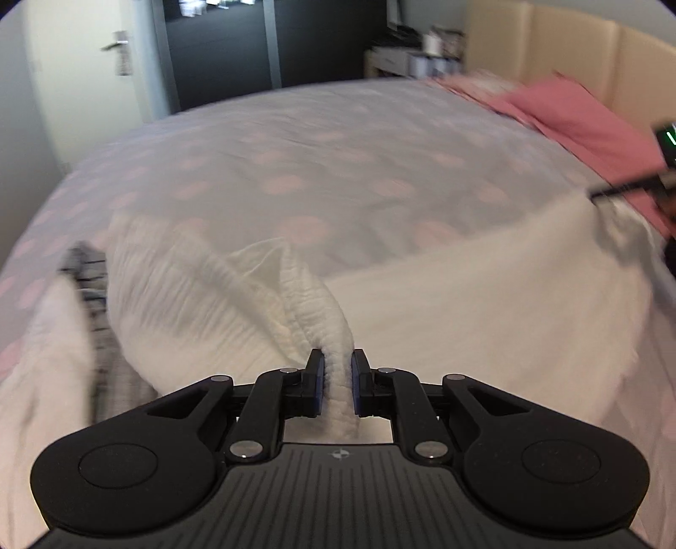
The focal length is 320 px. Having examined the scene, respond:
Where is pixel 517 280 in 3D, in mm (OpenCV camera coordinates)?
(208, -3, 334)

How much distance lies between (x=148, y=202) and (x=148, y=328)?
459 mm

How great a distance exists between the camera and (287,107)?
90.9cm

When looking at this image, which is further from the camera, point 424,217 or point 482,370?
point 424,217

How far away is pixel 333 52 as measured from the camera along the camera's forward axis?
1801 mm

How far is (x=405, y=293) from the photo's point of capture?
32.3cm

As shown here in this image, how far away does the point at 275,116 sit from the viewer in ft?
2.728

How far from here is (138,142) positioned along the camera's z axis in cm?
84.5

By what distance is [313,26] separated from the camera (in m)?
1.635

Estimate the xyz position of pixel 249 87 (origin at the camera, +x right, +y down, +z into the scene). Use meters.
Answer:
(-0.640, -1.347, 1.812)

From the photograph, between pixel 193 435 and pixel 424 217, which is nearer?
pixel 193 435

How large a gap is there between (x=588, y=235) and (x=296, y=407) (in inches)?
20.95

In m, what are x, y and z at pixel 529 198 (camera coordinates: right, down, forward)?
(0.327, -0.148, 0.471)

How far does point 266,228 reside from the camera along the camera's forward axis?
0.415 metres

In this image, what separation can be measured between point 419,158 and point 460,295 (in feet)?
1.179

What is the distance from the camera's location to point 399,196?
466 millimetres

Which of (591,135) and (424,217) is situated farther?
(591,135)

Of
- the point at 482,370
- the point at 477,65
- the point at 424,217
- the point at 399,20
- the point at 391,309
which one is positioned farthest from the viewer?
the point at 399,20

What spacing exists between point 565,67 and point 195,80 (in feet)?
6.976

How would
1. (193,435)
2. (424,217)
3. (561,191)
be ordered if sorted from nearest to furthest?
1. (193,435)
2. (424,217)
3. (561,191)

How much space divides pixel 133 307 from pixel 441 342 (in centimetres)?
25.4

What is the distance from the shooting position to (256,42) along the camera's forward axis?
1601mm

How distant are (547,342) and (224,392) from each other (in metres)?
0.309
